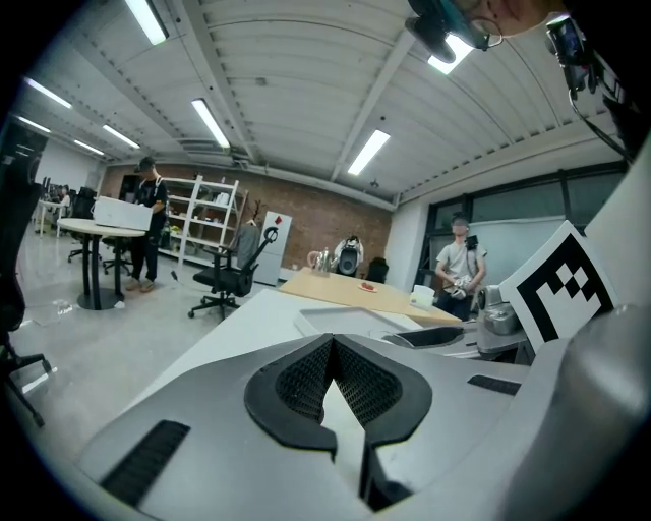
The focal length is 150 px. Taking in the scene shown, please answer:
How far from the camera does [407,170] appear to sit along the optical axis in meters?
2.541

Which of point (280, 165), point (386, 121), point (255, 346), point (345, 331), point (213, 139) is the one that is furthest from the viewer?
point (280, 165)

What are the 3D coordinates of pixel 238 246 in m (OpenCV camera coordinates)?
(-1.896, -0.265, 2.946)

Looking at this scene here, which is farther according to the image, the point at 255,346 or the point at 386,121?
the point at 386,121

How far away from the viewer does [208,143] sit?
7.692ft

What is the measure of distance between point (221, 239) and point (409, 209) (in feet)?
13.740

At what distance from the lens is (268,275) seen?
301.3cm

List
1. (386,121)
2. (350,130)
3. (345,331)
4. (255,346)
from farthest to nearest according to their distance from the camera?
(350,130) → (386,121) → (345,331) → (255,346)

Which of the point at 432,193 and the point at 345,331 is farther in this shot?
the point at 432,193

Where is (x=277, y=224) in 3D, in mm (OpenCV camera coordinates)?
(-1036, -701, 2944)

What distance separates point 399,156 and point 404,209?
1.539m

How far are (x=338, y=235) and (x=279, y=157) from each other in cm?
235.5

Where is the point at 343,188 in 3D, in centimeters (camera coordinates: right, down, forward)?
(33.2, -165.0, 339.1)

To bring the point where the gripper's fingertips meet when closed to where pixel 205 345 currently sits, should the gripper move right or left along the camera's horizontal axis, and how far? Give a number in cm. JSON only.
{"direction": "left", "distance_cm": 20.8}

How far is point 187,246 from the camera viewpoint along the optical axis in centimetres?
297.0

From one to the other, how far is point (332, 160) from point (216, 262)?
289.0 centimetres

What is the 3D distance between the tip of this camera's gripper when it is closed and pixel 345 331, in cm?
27.1

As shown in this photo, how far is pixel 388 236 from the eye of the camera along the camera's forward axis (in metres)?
4.082

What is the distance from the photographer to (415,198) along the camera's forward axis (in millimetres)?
3134

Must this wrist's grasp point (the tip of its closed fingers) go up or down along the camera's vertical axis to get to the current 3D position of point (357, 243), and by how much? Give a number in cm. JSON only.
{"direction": "up", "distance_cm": 34.7}

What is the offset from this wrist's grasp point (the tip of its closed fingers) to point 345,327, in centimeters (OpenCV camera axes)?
(3.3, 12.0, 26.2)

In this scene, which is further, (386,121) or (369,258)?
(369,258)

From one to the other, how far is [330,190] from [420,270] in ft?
9.294

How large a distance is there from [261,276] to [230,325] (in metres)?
2.971

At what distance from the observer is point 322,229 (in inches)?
147.42

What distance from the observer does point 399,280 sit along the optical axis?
325.0 cm

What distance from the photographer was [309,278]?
1042mm
